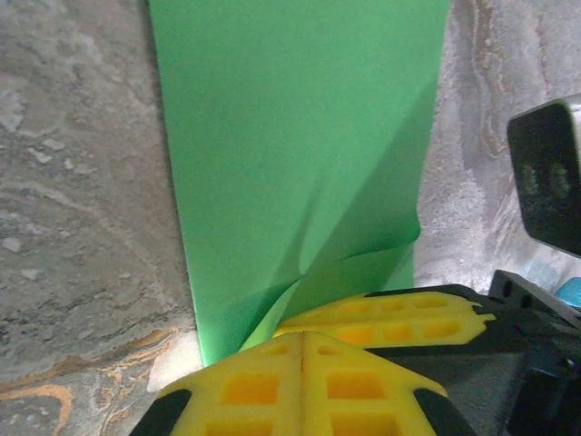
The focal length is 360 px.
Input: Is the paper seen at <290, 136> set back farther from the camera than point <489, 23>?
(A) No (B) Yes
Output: A
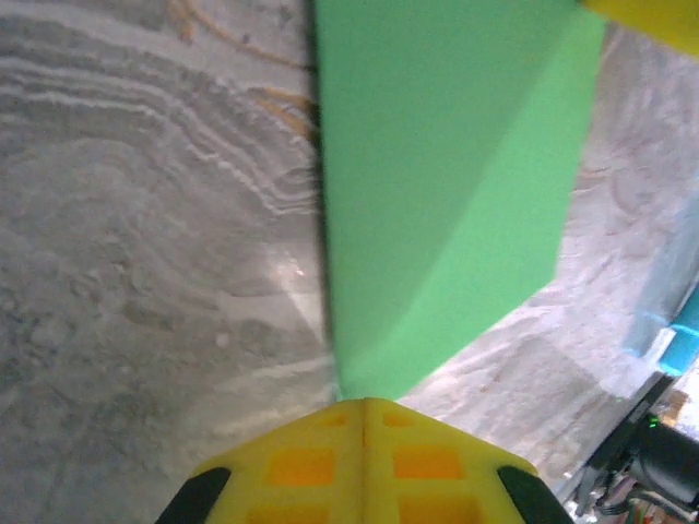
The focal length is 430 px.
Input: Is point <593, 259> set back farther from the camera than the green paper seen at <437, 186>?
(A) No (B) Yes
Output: B
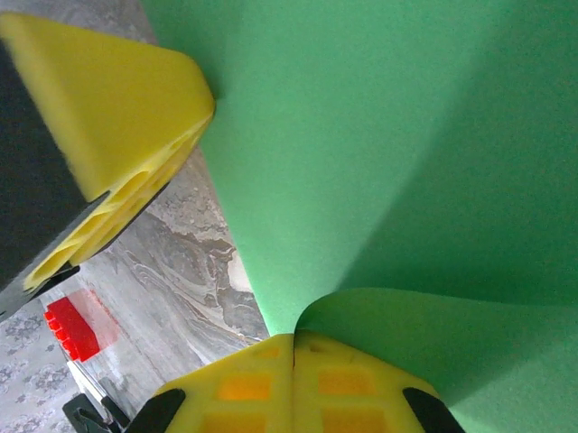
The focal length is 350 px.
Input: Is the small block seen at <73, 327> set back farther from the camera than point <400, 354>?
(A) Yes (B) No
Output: A
